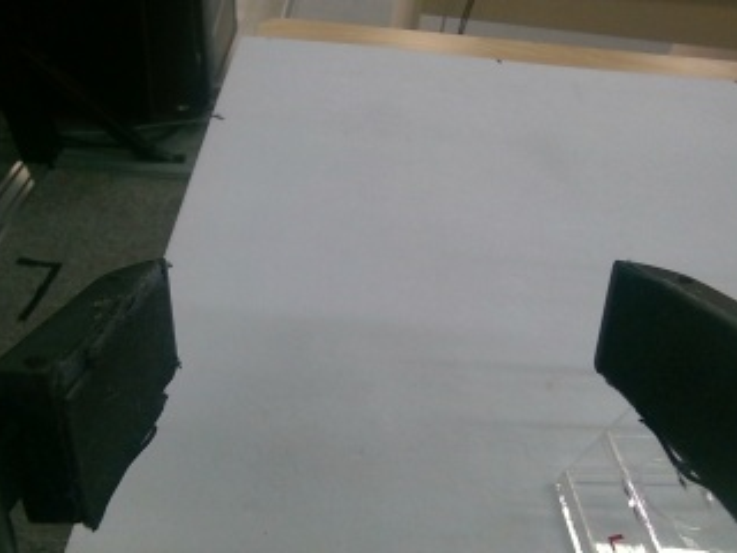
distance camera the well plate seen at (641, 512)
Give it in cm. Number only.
16.2

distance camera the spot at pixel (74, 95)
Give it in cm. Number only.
120.6

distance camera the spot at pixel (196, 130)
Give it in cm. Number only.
145.7

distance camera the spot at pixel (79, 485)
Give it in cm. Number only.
6.1

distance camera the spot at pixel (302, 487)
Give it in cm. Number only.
15.3

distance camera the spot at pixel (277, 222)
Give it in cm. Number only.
23.6

